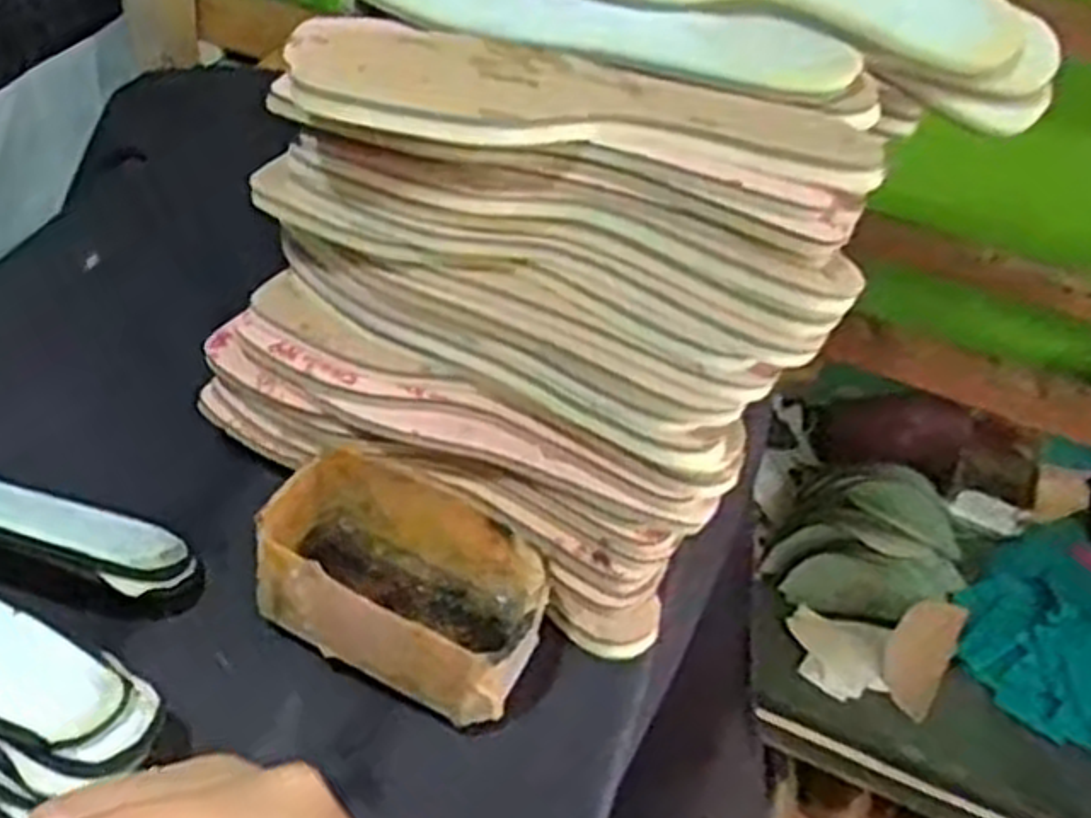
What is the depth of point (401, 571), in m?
0.492
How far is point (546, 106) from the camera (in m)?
0.462
